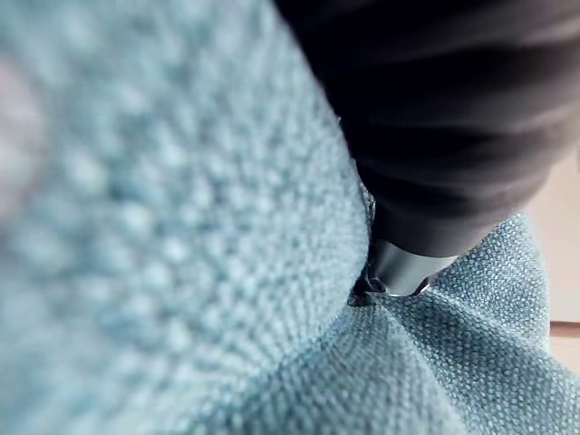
From the camera's point of view, which is nearer: the spot at x=35, y=21 or the spot at x=477, y=208?
1. the spot at x=477, y=208
2. the spot at x=35, y=21
Answer: 2
How do the spot at x=370, y=165 and the spot at x=449, y=279 compare, which is closer to the camera?
1. the spot at x=449, y=279
2. the spot at x=370, y=165
Answer: 2
Is the spot at x=283, y=117 more remote from the camera than the spot at x=380, y=297?
1. No
2. Yes
Answer: 1
